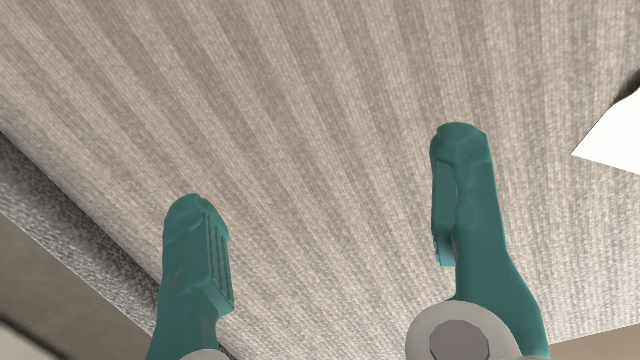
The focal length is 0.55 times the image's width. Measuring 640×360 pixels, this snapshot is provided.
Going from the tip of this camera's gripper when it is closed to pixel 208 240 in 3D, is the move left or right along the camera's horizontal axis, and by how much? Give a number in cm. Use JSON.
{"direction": "left", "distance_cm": 3.3}

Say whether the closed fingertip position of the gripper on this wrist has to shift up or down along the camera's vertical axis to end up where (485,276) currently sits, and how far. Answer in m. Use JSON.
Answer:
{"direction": "down", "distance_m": 0.017}

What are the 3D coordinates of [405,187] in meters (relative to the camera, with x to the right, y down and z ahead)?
(0.098, 0.009, 0.411)

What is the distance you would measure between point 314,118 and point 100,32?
0.652 feet

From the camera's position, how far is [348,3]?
11.80 inches

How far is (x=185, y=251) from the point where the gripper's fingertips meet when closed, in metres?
0.048

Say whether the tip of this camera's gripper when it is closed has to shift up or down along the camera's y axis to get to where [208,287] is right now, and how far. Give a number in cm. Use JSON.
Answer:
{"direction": "down", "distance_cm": 2.7}

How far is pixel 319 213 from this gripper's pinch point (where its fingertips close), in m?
0.307

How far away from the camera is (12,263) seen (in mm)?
1145

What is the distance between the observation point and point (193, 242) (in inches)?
4.15

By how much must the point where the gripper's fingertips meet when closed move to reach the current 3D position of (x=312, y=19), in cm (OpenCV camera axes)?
(-0.7, -13.8, 18.3)

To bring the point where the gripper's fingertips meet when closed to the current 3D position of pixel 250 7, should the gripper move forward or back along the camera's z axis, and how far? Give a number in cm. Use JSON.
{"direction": "forward", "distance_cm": 17.5}

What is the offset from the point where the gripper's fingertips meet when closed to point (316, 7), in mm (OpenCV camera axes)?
(-3, -146, 177)

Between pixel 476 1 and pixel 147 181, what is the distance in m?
0.366

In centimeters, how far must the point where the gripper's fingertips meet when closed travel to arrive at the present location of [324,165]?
26.7

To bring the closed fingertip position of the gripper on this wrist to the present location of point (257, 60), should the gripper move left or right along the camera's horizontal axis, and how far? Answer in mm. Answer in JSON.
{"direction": "left", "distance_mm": 56}

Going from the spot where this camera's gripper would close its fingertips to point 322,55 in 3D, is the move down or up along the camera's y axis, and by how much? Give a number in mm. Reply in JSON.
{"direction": "up", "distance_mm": 113}

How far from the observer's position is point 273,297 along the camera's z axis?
1.684ft

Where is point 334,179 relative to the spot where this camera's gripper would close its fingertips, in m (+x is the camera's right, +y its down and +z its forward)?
(0.016, -0.002, 0.278)
